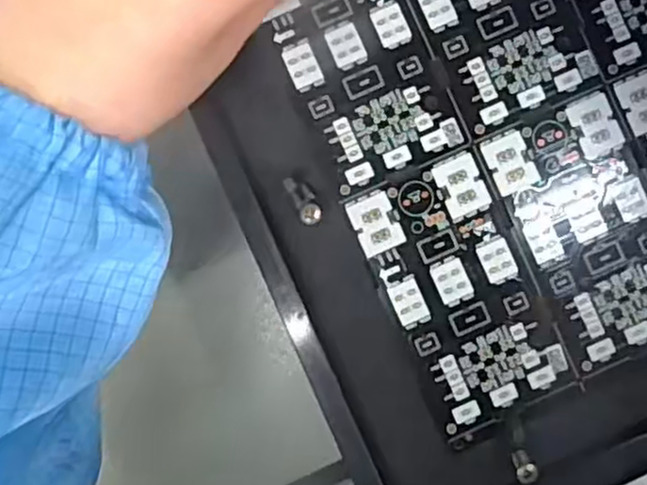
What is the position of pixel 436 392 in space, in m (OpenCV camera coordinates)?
(0.045, 0.056, 0.267)

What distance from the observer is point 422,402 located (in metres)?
0.269

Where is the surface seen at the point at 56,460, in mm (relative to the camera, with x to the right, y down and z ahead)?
(-84, 69, 253)

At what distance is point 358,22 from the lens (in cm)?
25.8

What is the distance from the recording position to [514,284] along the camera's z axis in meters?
0.259

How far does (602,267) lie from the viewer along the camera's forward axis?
0.834 ft

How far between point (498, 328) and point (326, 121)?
0.103 m

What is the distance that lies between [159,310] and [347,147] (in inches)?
6.73

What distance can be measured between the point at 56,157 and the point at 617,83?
192 mm

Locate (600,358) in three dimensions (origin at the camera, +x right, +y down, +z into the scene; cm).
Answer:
(10.7, 4.4, 25.7)

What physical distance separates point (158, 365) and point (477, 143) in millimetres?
226

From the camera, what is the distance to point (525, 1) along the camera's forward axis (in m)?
0.248

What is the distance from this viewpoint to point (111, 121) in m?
0.203

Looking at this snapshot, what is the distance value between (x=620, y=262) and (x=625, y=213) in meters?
0.019

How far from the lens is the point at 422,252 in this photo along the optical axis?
262 millimetres

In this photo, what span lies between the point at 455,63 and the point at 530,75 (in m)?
0.029

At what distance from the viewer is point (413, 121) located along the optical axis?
25.8 centimetres

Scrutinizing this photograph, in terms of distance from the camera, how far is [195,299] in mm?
387
